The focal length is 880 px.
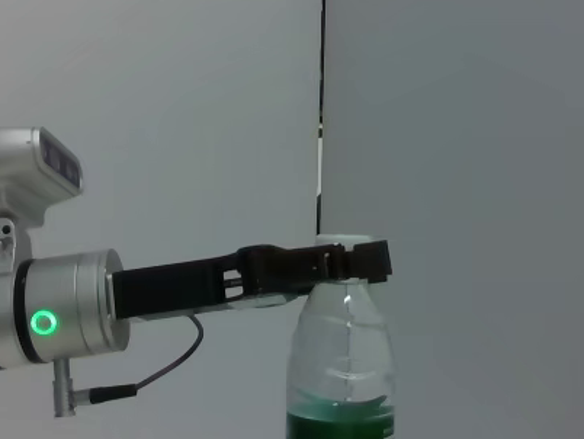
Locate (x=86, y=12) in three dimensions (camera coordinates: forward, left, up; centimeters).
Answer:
(84.2, 19.7, 19.8)

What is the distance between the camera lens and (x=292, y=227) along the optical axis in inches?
36.56

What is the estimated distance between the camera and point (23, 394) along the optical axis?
0.813 metres

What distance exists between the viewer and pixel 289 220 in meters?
0.927

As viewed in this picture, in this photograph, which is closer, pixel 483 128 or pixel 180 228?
pixel 483 128

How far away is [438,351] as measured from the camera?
2.523ft

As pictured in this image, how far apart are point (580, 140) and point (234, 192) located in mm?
376

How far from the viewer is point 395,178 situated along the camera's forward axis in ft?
2.724

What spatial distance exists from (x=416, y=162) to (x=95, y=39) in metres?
0.328

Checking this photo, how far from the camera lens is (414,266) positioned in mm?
801

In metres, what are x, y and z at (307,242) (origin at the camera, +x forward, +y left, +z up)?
(0.934, -0.016, -0.024)

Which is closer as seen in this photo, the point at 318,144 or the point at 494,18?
the point at 494,18

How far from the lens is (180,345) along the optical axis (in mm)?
875

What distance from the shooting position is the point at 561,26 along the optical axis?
25.97 inches

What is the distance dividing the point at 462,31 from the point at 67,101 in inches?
14.61

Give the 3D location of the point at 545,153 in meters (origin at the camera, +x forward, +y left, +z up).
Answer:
(0.669, -0.193, 0.050)

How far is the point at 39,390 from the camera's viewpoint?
2.687ft

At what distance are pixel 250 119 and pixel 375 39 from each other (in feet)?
0.500

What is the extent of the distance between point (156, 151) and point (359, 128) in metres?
0.205

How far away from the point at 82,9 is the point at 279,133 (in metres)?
0.233
